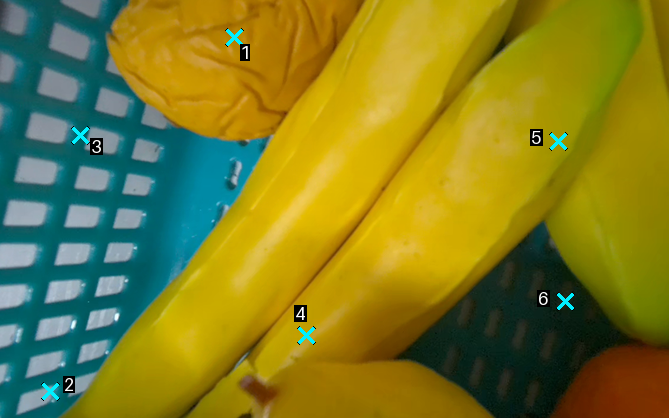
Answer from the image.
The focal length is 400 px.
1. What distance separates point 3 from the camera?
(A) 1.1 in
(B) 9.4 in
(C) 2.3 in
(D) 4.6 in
D
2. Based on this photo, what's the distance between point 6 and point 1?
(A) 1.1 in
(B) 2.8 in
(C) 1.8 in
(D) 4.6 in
D
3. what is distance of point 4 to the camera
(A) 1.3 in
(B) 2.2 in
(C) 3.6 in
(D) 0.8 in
C
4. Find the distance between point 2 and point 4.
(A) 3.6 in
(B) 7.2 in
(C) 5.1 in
A
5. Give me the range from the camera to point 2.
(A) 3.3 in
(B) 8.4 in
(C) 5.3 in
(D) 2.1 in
C
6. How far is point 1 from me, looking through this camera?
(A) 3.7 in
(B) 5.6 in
A
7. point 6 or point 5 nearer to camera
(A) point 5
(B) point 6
A
